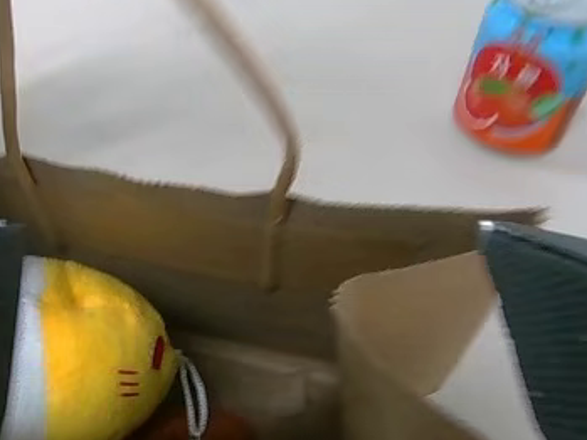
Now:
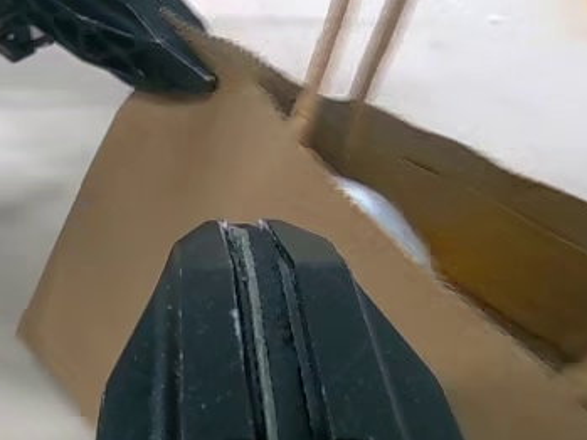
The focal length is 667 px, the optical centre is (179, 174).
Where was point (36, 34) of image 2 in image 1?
moved
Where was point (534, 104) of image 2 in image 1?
[279, 54]
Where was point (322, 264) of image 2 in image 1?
on the gripper
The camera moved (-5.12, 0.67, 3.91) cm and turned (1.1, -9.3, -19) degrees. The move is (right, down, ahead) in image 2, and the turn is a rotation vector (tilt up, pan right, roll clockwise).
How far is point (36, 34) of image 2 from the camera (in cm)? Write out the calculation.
In image 1: it moved, so can't triangulate
Depth ≈ 21.1 cm
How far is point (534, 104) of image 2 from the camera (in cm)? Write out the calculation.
In image 1: (279, 54)
Lens distortion: small
With the camera's turn undone = (279, 54) rotated by (-1.1, 9.3, 19) degrees = (425, 121)
Disparity in x = 425 − 534 = -109 px
Pixels from centre = 425 − 179 = 246 px
Depth = (focal length × move right − pixels from centre × move ahead) / disparity = (667 × (-5.12) − 246 × 3.91) / (-109) = (-3415.04 − 961.86) / (-109) = -4376.9 / (-109) = 40.2 cm
